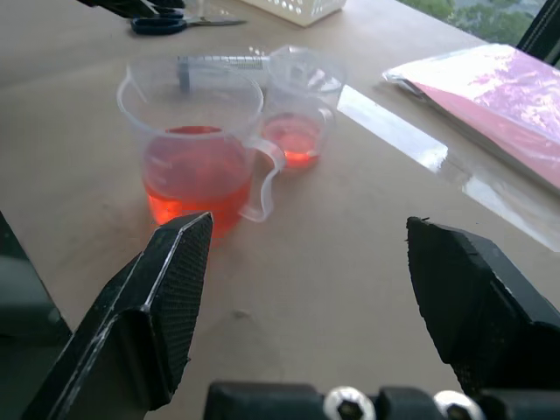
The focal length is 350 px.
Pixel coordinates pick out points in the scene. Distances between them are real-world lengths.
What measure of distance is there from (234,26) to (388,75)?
0.794ft

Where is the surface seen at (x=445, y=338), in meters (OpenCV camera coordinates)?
(0.039, 0.029, 0.078)

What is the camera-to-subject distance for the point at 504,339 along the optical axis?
63 mm

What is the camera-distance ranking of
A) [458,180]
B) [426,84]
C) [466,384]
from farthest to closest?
[426,84] → [458,180] → [466,384]

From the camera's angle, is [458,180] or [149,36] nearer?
[458,180]

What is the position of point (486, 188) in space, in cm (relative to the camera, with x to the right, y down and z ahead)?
(21.0, -2.1, 34.1)

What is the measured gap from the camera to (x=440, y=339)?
0.262 ft

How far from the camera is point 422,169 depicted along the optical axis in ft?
1.155

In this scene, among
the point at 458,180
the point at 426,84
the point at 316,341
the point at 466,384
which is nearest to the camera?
the point at 466,384

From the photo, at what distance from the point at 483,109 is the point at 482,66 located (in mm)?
131

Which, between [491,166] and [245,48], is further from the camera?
[245,48]

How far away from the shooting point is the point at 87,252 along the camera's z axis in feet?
0.824

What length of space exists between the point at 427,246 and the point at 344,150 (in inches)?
11.08

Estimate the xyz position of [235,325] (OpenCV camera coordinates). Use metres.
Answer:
(-0.027, 0.076, 0.225)

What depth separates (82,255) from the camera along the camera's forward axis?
249mm

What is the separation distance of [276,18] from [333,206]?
401 mm

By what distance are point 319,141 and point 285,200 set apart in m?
0.071

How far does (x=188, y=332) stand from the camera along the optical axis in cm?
7.8

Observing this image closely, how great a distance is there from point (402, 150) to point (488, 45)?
344mm

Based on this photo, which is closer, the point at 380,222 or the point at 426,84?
the point at 380,222

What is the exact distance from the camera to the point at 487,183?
13.65 inches

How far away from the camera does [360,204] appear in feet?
1.016

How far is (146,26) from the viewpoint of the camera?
1.507 ft
